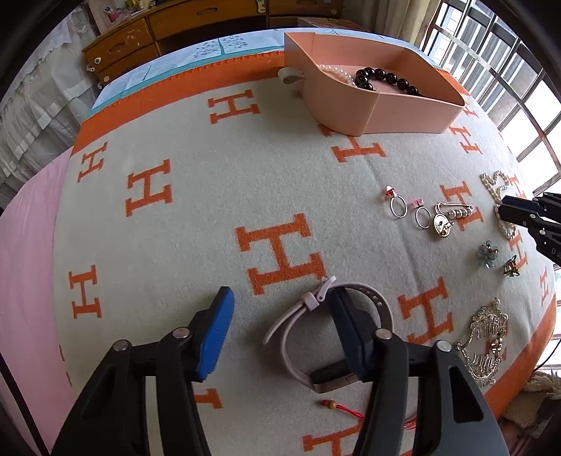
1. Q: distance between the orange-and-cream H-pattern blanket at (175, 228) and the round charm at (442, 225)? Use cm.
The distance is about 19.9 cm.
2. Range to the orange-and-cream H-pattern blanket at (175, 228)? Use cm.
Looks like 13.8 cm.
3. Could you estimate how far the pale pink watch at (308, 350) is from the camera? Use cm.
11.5 cm or so.
